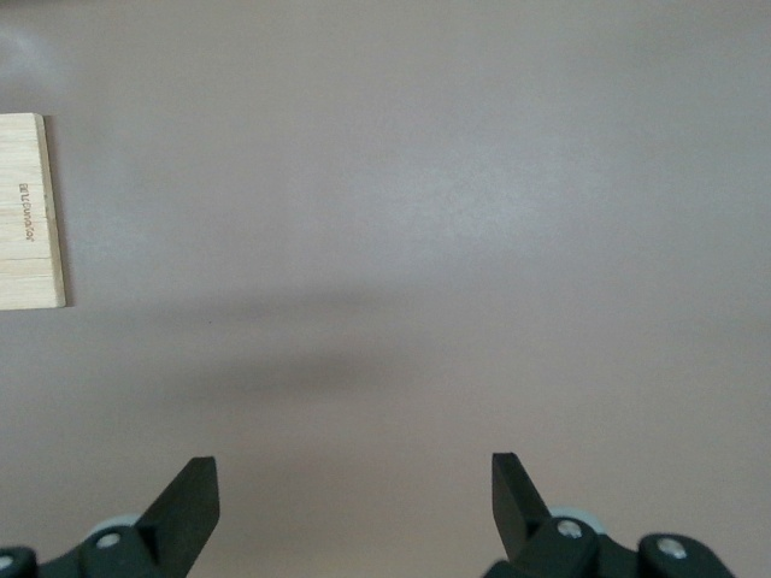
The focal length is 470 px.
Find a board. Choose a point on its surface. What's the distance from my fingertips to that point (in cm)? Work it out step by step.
Where the fingertips would meet: at (357, 460), depth ~ 16.4 cm
Board: at (30, 261), depth ~ 57.2 cm
Forward = object depth - fingertip depth = 57.2 - 16.4 = 40.8 cm
Right of the fingertips ~ -43.2 cm
Down from the fingertips ~ -9.6 cm
Distance = sqrt(forward**2 + right**2 + down**2) = sqrt(40.8**2 + (-43.2)**2 + (-9.6)**2) = 60.2 cm
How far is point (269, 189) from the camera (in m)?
0.577
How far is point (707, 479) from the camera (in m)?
0.601
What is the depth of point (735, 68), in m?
0.547
